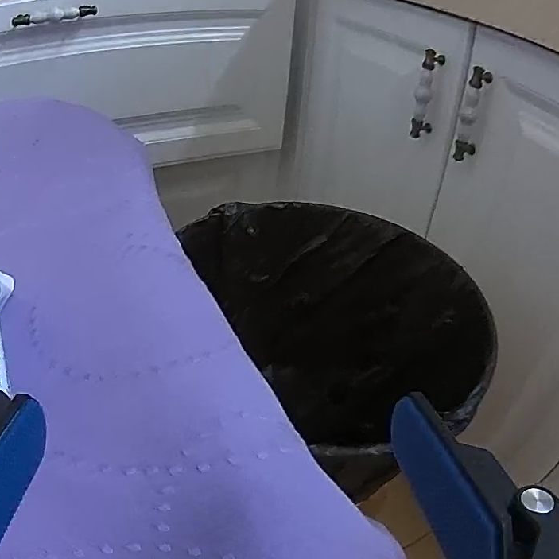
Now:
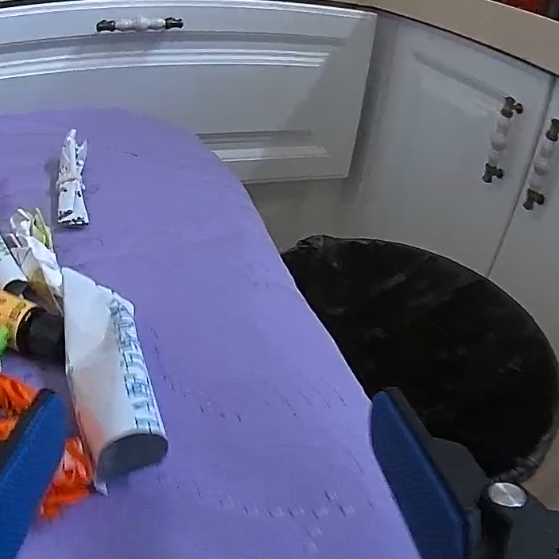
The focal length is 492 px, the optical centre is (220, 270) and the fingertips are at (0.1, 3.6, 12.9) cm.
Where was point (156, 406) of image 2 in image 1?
[2, 365]
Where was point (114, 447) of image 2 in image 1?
out of view
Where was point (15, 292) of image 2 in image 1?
out of view
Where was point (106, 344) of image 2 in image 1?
out of view
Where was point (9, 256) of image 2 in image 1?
out of view
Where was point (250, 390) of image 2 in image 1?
[117, 351]
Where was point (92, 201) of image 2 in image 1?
out of view
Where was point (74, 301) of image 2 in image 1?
out of view
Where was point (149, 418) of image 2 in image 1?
out of view
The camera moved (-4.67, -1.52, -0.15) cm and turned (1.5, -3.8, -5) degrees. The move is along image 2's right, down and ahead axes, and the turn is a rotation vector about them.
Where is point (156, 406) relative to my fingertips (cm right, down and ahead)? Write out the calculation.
In image 1: (2, 365)
Lens distortion: too large to triangulate
Depth by eye ≈ 16.4 cm
Right of the camera ≈ -2.2 cm
Down from the camera ≈ 4.7 cm
Offset = (right, down, depth) - fingertips = (-2.2, 4.7, 16.4) - (0.1, 3.6, 12.9) = (-2.3, 1.1, 3.5) cm
Between the fingers? no
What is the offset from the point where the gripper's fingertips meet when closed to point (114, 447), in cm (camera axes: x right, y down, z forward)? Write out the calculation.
In image 1: out of view, so can't triangulate
Depth by eye ≈ 15.0 cm
Right of the camera ≈ -3.4 cm
Down from the camera ≈ 5.7 cm
Offset = (right, down, depth) - fingertips = (-3.4, 5.7, 15.0) - (0.1, 3.6, 12.9) = (-3.5, 2.1, 2.1) cm
Between the fingers? no
